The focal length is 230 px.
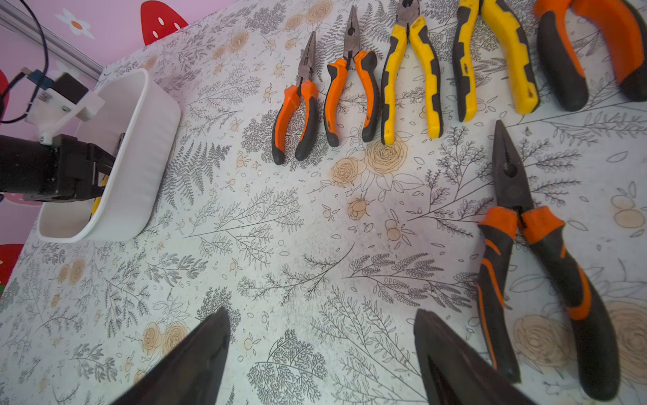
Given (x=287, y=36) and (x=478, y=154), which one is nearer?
(x=478, y=154)

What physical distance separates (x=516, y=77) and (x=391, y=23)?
0.148 m

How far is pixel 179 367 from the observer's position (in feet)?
0.225

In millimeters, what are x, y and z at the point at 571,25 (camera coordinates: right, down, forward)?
(206, -131, 184)

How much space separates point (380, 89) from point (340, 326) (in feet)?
0.704

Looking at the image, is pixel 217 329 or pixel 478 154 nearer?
pixel 217 329

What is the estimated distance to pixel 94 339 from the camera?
298 mm

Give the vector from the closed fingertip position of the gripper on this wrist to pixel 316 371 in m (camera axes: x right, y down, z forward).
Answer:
(-0.002, 0.079, 0.087)

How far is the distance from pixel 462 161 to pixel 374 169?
0.233 feet

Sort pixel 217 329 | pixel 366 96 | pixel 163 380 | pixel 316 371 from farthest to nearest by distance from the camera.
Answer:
pixel 366 96 > pixel 316 371 > pixel 217 329 > pixel 163 380

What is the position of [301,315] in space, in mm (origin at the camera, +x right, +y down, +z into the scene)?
(-15, 97, 201)

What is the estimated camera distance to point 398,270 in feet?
0.592

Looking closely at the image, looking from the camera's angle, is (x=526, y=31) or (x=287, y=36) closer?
(x=526, y=31)

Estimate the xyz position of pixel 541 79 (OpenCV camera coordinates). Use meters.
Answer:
(0.178, -0.088, 0.181)

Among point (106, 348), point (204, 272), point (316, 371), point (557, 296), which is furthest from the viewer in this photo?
point (106, 348)

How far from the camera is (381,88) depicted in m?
0.223

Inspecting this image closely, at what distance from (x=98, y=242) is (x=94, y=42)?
1.600ft

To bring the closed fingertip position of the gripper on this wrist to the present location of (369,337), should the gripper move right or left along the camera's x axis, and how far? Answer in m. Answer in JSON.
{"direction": "right", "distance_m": 0.039}

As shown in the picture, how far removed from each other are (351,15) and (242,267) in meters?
0.294

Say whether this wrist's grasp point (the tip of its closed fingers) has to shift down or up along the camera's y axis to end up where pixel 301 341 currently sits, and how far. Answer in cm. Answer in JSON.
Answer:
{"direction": "down", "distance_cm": 6.3}

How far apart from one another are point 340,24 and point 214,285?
1.095 ft

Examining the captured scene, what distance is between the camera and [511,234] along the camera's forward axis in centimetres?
14.7

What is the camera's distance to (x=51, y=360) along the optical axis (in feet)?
1.049

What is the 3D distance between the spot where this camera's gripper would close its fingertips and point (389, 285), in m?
0.102

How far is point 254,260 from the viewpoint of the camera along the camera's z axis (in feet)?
0.782

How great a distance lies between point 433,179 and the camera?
7.53 inches

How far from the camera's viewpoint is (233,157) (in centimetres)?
29.8
